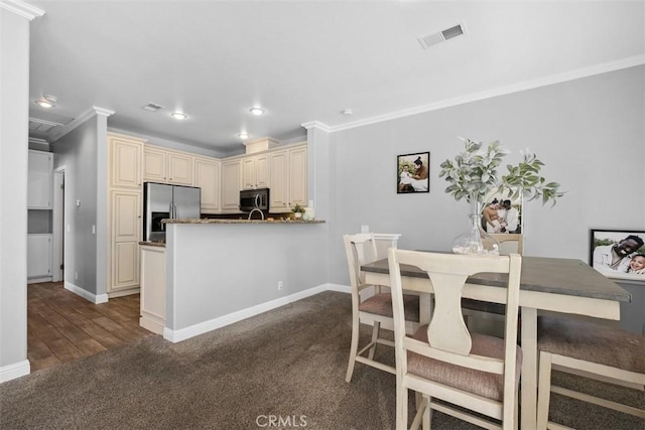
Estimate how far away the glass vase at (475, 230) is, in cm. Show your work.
Edges: (476, 201), (476, 254)
Actual size ≈ 33.5 cm
Size in pixels = 254 − 201 = 53 px
Focal length ≈ 290 px
Depth = focal length × actual size / size in pixels = 290 × 33.5 / 53 = 183.3 cm
